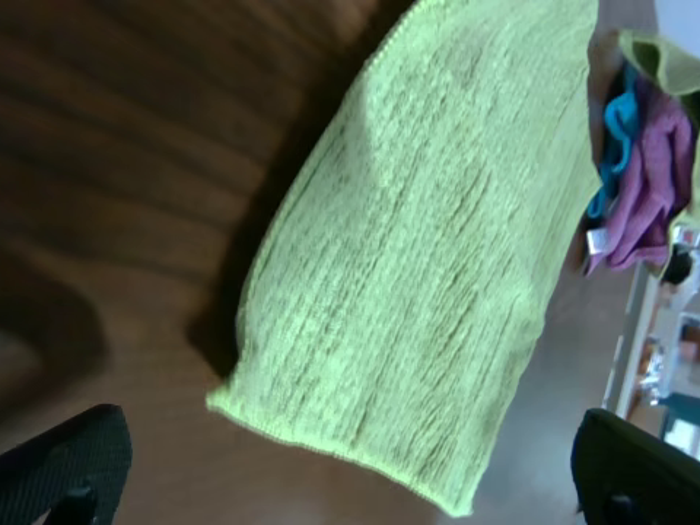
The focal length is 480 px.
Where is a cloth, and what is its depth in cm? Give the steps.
Position in the image: (655, 190)
Opposite edges: (627, 266), (680, 105)
Apparent size = √((680 - 627)² + (266 - 105)²) = 169 px
Physical size ≈ 16.0 cm
Distance from the camera = focal length × physical size / apparent size = 480 × 16.0 / 169 = 45.4 cm
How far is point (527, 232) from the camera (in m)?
0.31
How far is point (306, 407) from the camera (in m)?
0.17
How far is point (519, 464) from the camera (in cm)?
45.9
